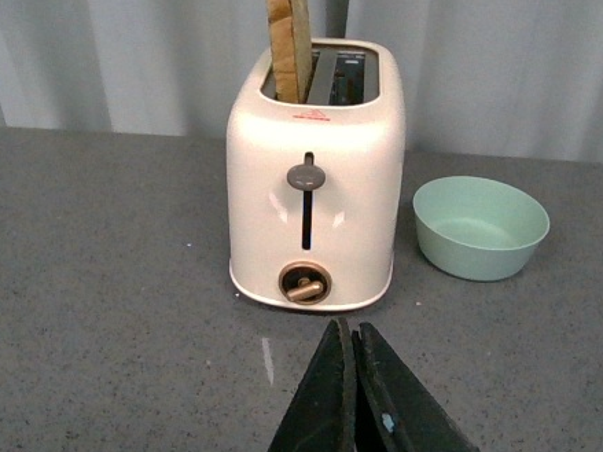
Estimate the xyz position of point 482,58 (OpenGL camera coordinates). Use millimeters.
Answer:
(208, 192, -627)

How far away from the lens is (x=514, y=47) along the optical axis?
0.614 meters

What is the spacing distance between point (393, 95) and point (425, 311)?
0.175 m

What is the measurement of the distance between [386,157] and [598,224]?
1.084 feet

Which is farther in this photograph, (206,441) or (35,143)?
(35,143)

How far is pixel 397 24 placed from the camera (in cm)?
61.3

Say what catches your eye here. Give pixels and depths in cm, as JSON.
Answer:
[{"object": "mint-green bowl", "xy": [480, 227], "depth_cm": 54.6}, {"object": "cream two-slot toaster", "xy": [312, 176], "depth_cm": 33.7}]

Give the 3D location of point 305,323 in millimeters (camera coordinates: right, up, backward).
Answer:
(3, -77, -433)

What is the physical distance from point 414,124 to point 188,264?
35.4 cm

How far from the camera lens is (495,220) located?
0.541 metres

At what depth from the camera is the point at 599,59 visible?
0.616 meters

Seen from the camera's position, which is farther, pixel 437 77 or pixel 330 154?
pixel 437 77

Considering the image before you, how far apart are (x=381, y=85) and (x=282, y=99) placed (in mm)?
76

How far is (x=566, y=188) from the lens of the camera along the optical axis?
24.91 inches

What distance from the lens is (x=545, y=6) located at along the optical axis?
0.586 m

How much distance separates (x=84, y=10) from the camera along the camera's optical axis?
64.3cm

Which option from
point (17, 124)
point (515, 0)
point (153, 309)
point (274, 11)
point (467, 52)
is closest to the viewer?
point (274, 11)

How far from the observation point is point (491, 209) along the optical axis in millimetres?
543
